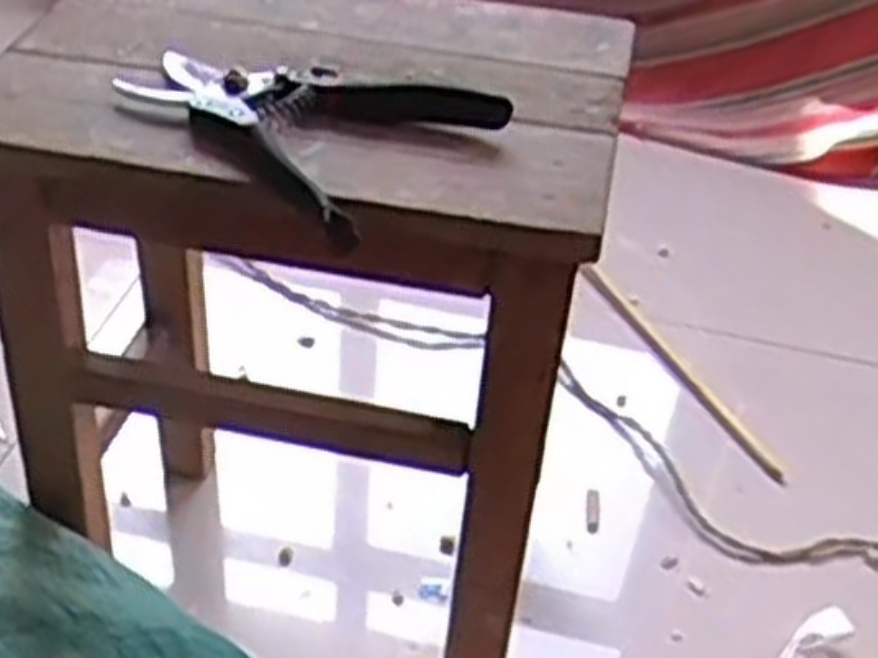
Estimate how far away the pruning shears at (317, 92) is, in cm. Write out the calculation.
Edge pixels: (161, 62), (511, 120)
Actual span across the line of sight ≈ 18.6 cm
Apparent span = √((511 − 161)² + (120 − 62)²) = 355 px
Focal length ≈ 1230 px
Depth = focal length × actual span / apparent span = 1230 × 18.6 / 355 = 64.4 cm
